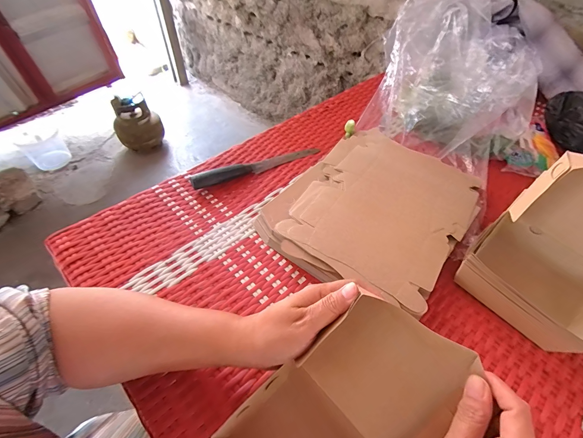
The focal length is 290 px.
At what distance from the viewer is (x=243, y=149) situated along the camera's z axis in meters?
0.569

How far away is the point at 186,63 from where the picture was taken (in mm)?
2292

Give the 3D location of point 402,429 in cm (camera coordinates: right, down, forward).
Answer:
(9.0, 17.1, 23.4)

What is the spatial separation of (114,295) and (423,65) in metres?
0.656

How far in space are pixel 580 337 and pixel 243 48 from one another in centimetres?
199.7

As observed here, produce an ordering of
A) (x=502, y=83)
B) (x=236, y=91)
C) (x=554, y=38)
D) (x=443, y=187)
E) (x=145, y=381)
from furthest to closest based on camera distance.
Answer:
(x=236, y=91) > (x=554, y=38) > (x=502, y=83) > (x=443, y=187) > (x=145, y=381)

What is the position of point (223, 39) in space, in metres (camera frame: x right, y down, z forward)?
(-0.444, -1.176, 1.889)

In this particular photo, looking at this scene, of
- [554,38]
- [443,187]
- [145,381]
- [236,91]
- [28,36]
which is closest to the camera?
[145,381]

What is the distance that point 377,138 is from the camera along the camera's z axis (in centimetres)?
57.9

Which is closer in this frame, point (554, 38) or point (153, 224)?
point (153, 224)

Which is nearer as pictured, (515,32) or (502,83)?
(502,83)

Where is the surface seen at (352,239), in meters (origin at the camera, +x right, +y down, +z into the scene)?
(0.086, 0.029, 0.406)

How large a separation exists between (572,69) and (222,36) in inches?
72.74

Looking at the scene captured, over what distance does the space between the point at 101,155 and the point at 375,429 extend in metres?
1.846

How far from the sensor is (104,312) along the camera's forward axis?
0.275 meters

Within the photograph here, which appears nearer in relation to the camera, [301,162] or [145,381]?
[145,381]

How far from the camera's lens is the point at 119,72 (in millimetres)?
1390

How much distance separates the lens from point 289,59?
1.570 m

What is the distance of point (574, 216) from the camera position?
1.046ft

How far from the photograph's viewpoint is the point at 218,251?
0.422 m

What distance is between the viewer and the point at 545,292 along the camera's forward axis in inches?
14.48

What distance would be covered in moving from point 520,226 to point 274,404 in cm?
36.4

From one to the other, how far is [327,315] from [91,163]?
5.801 feet
